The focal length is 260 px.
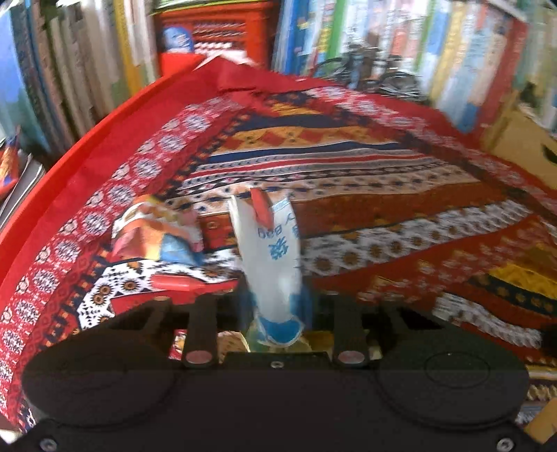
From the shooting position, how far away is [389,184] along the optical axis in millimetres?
250

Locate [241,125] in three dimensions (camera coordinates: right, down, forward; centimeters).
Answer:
(-4.2, -11.0, 28.9)

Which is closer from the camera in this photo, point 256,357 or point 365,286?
point 256,357

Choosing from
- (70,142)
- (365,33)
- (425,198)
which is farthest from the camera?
(365,33)

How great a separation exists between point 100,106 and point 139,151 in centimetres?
18.8

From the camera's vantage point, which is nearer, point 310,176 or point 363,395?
point 363,395

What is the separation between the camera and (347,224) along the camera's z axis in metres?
0.218

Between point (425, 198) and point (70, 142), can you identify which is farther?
point (70, 142)

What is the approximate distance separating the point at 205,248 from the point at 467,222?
0.264m

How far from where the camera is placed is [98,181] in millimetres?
219

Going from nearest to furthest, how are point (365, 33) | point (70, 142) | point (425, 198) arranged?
1. point (425, 198)
2. point (70, 142)
3. point (365, 33)

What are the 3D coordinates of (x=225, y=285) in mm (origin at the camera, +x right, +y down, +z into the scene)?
(-38, 48, 183)

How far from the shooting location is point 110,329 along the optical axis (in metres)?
0.064

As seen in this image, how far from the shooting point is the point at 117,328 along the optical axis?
6.9 centimetres

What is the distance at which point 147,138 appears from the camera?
0.827ft

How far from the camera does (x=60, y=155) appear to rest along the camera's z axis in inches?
9.63

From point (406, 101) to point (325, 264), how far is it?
0.292 m

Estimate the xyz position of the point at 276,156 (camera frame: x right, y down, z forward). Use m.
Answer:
(0.000, -0.066, 0.266)

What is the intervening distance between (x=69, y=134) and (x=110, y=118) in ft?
0.283

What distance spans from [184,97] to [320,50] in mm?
209

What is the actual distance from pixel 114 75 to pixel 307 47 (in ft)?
1.011

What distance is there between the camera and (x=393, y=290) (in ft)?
0.599

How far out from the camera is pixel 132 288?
180mm
